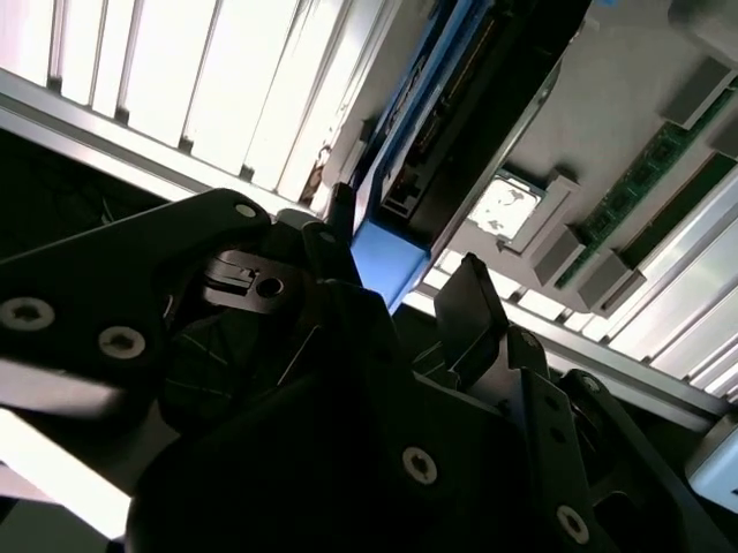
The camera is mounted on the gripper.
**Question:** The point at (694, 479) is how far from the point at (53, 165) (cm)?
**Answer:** 140.9

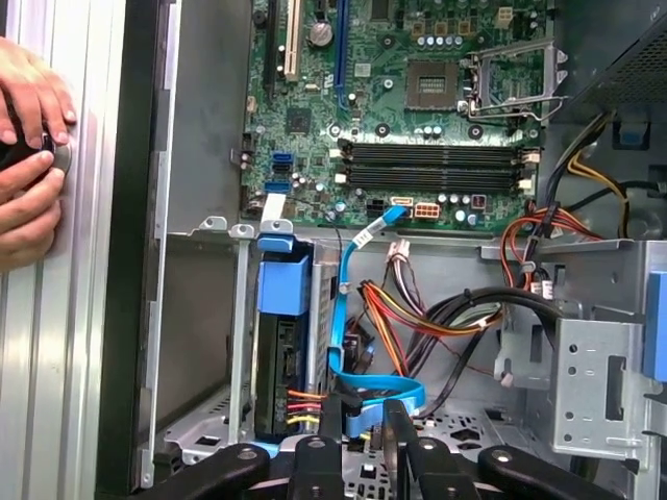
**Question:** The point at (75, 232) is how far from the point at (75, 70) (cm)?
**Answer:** 16.1

